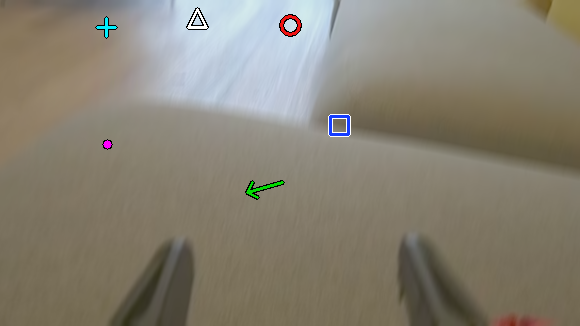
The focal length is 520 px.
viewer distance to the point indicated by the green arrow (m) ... 0.36
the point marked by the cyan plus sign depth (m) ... 1.88
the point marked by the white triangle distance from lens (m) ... 2.14
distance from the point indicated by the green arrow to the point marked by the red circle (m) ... 2.02
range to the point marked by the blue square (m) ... 0.72
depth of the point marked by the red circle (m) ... 2.29
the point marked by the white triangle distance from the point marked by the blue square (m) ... 1.58
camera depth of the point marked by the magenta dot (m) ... 0.42
